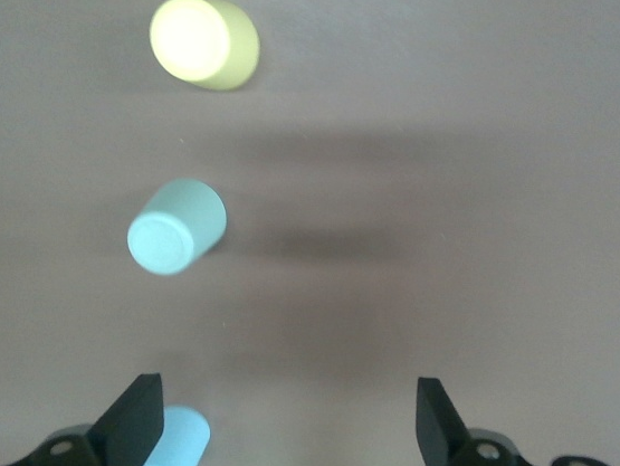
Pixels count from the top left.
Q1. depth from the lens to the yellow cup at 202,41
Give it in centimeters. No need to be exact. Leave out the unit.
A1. 30

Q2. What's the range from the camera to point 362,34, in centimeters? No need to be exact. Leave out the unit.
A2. 37

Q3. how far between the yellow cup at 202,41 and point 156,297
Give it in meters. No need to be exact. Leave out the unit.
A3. 0.28

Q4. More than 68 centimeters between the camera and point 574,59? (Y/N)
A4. N

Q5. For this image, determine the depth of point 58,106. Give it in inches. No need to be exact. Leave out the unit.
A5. 16

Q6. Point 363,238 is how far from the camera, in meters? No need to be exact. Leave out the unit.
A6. 0.44

